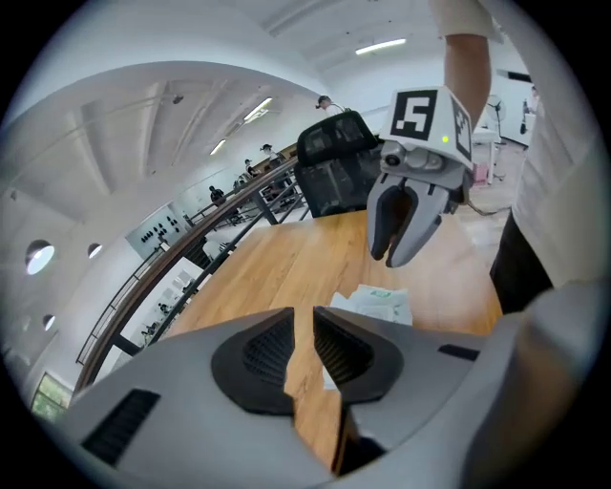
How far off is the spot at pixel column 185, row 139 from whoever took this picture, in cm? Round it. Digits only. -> 347
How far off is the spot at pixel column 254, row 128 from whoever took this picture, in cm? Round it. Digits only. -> 466
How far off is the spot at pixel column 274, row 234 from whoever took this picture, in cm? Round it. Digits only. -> 74
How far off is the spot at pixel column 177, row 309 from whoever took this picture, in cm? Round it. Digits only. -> 58
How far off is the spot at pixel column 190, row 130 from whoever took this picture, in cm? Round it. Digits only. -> 318
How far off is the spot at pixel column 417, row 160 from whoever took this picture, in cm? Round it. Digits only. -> 11
